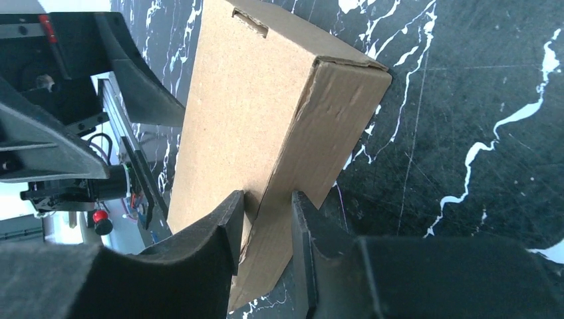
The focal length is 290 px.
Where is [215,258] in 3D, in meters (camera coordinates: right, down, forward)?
(-0.019, 0.027, 0.082)

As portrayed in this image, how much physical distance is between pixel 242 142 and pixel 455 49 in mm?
100

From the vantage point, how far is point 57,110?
23.5 cm

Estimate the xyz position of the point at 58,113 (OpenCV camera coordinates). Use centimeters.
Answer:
(-18.6, -4.0, 23.6)

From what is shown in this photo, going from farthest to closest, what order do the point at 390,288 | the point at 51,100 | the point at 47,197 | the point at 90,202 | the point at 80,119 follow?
the point at 90,202 > the point at 47,197 > the point at 80,119 > the point at 51,100 > the point at 390,288

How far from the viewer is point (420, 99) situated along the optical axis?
0.125 metres

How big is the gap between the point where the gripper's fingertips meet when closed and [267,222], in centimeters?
1.4

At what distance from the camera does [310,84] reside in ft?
0.358

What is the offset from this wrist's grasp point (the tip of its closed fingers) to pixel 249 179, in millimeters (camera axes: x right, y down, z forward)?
(-9, -9, -6)

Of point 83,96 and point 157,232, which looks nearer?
point 83,96

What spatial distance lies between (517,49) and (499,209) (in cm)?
5.7

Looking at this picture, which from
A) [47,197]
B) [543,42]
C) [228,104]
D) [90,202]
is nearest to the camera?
[543,42]

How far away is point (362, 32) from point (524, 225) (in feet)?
0.353

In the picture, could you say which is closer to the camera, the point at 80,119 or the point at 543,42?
the point at 543,42

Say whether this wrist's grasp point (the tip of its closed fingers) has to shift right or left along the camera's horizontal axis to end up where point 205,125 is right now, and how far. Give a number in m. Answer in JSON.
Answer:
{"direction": "left", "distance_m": 0.038}

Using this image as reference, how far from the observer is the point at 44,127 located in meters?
0.177

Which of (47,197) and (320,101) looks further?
(47,197)

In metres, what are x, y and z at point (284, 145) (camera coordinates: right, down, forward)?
(0.001, -0.007, 0.122)

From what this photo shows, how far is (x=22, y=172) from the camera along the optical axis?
19.7cm

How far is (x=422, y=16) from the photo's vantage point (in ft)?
0.396

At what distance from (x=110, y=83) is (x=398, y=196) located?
637mm

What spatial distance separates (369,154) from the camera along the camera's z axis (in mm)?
147

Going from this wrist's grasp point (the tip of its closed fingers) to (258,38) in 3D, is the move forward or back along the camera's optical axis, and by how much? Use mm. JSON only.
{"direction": "back", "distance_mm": 24}

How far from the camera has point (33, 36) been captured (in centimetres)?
21.5

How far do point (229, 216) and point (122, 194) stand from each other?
19.05 inches

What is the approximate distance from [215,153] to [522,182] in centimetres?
14.1

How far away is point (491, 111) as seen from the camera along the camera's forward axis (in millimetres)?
106
